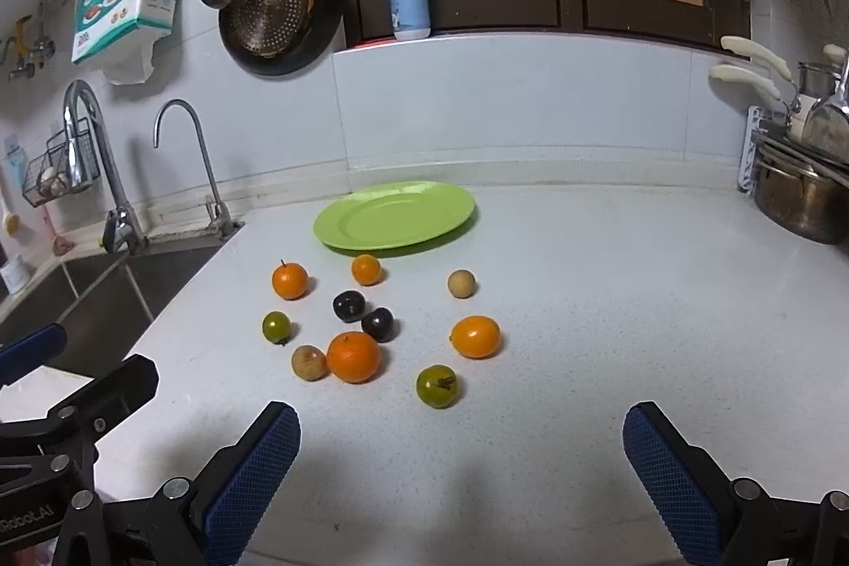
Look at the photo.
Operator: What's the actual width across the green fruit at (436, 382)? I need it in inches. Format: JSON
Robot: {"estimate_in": 1.1}
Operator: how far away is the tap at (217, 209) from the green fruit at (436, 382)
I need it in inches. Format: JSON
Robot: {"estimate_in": 21.3}
